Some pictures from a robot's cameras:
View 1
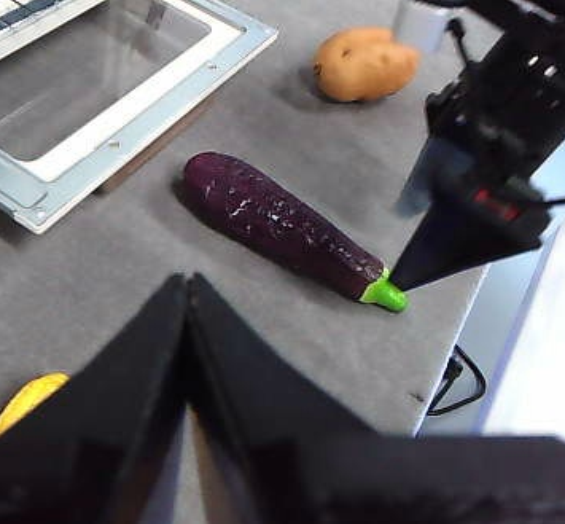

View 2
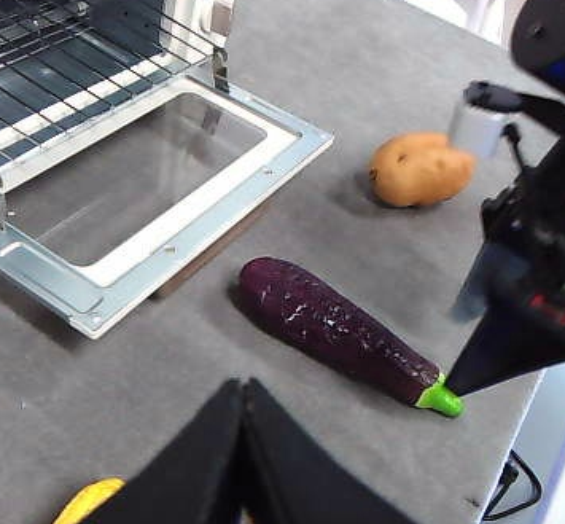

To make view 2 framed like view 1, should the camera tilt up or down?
down
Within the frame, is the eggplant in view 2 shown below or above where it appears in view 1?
below
